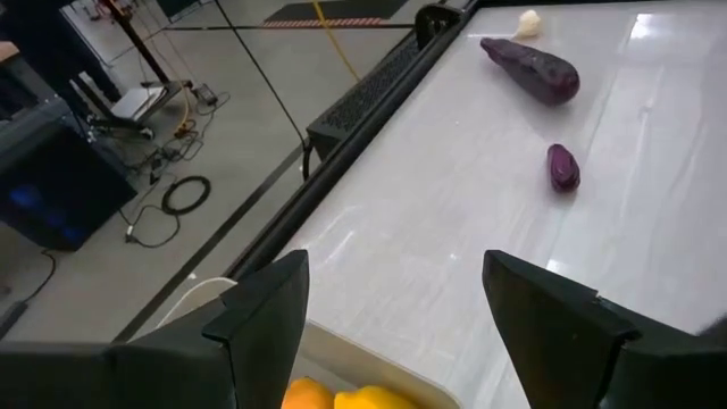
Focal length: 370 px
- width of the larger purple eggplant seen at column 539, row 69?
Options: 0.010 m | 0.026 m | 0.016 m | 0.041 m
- 0.041 m
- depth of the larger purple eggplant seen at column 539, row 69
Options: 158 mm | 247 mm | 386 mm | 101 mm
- 386 mm
